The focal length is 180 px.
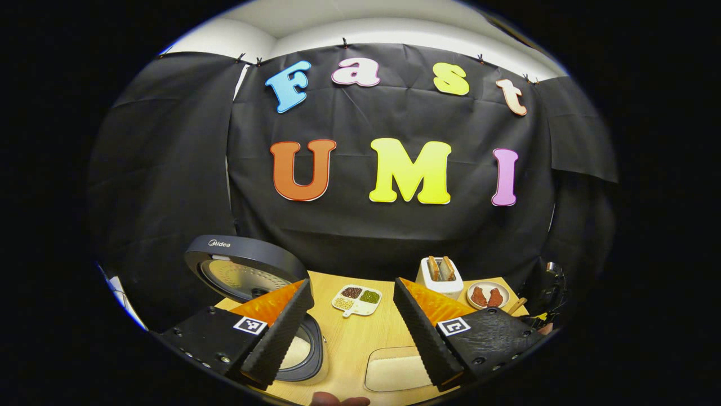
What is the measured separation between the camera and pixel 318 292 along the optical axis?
22.38 inches

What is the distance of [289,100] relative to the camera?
669 millimetres

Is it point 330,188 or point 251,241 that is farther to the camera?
point 330,188

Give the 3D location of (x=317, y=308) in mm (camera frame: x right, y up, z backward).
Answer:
(-134, -377, -484)

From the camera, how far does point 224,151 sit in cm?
66.3

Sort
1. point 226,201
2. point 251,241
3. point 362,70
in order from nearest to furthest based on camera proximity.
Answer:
1. point 251,241
2. point 362,70
3. point 226,201

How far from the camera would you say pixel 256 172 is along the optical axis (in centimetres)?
73.6

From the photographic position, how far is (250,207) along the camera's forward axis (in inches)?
30.55

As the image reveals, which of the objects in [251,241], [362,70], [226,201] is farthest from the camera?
[226,201]

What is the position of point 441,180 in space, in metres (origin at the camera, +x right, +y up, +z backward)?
(0.341, 0.115, -0.679)

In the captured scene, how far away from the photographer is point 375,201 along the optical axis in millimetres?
727

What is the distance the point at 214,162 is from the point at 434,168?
0.997 metres

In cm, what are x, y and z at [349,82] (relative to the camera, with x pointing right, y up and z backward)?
(-4.2, 62.1, -62.2)

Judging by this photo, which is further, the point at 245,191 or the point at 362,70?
the point at 245,191

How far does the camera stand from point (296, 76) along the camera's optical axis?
62.6 cm

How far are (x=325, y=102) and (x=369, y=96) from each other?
19.2cm

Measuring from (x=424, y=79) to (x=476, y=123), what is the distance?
32.5 cm

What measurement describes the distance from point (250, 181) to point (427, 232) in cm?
84.6

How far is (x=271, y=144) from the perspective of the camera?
2.361 feet

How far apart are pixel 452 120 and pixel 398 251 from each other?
0.685m

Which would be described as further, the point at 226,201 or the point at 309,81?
the point at 226,201

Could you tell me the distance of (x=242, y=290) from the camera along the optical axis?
0.266 meters

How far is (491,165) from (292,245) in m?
0.994
